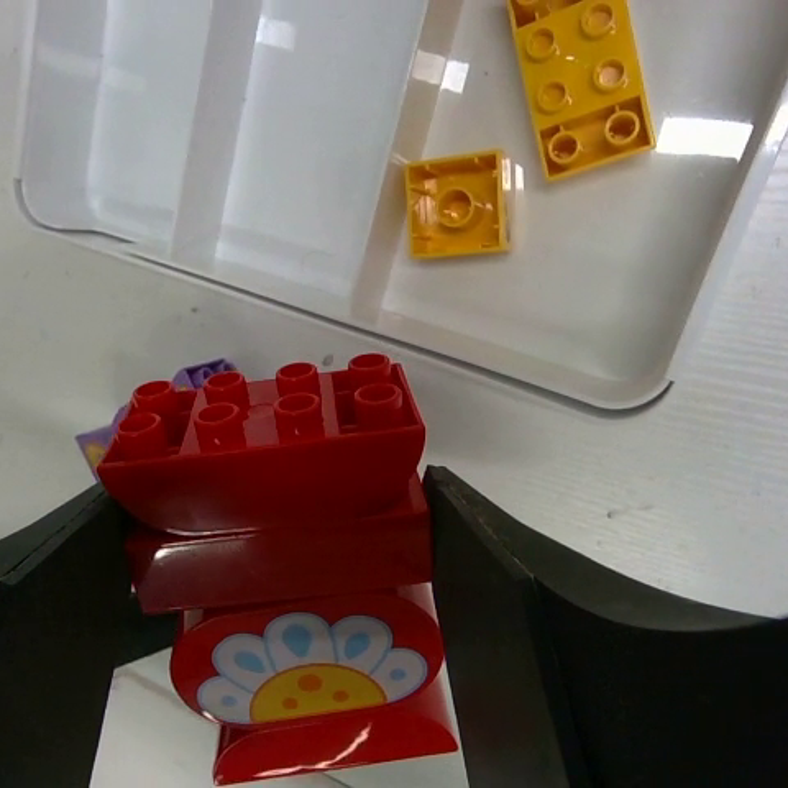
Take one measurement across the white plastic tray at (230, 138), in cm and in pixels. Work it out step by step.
Actual span ≈ 27.5 cm
Edges: (22, 204), (754, 204)
Span in pixels = 754 - 22 = 732 px
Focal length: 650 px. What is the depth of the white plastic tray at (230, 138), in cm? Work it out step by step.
Distance from the camera = focal length × actual span / span in pixels = 650 × 27.5 / 732 = 24.4 cm
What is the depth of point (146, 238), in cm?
29.7
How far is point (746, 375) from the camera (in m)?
0.209
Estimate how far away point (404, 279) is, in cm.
24.8
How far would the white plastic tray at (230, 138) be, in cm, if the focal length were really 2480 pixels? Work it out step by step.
Distance from the camera = focal length × actual span / span in pixels = 2480 × 27.5 / 732 = 93.2 cm
